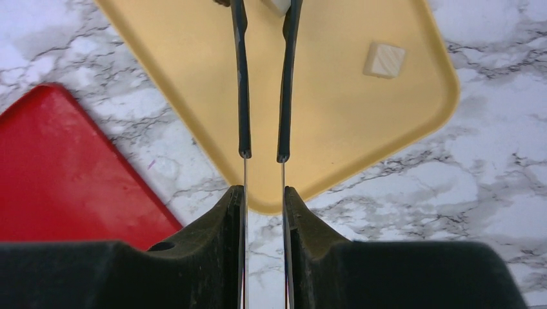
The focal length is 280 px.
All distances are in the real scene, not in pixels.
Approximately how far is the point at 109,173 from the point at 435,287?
30.4 centimetres

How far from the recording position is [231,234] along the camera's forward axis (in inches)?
3.55

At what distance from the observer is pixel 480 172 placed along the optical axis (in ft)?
0.913

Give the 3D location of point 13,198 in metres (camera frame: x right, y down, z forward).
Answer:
(-0.269, 0.044, 0.284)

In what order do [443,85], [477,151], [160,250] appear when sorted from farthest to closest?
1. [477,151]
2. [443,85]
3. [160,250]

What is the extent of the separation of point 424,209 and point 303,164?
0.458 ft

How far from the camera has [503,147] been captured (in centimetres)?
27.0

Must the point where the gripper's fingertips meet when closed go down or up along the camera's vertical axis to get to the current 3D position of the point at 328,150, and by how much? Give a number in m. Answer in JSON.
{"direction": "up", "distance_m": 0.024}

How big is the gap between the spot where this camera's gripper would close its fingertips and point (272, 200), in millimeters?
137

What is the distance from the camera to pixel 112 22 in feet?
0.733

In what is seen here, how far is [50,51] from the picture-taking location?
9.47 inches

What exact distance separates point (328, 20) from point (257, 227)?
0.688ft

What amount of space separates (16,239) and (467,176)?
479 mm

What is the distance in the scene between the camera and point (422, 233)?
0.988ft

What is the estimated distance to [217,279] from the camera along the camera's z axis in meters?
0.070

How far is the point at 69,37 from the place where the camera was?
237 millimetres

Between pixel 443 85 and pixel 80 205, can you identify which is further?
pixel 80 205

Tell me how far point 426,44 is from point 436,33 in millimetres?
12

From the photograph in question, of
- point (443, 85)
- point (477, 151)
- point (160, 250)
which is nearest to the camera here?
point (160, 250)

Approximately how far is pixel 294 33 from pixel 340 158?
14.4cm

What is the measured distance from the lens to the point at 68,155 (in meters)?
0.269

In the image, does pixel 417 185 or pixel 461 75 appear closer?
pixel 461 75

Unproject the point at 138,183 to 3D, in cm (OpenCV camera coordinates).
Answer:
(-13.4, 2.6, 27.2)

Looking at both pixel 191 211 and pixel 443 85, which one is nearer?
pixel 443 85

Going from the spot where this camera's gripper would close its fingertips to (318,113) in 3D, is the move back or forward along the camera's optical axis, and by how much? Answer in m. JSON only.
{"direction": "forward", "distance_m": 0.107}

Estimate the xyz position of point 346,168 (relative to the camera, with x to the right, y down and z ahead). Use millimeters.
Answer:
(69, 12, 272)

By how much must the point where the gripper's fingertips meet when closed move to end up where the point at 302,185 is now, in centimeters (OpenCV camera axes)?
(3.3, 1.1, 13.0)
